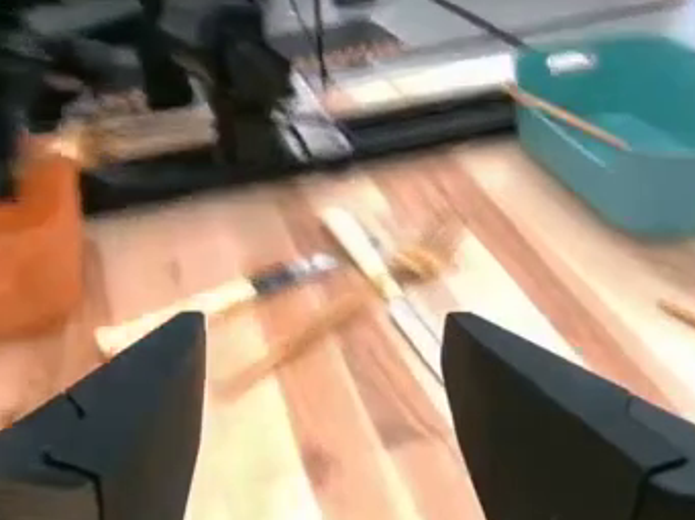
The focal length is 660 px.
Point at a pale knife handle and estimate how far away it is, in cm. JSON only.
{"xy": [223, 302], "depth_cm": 46.4}
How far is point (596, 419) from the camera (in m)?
0.07
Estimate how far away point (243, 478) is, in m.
0.35
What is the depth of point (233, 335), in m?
0.44
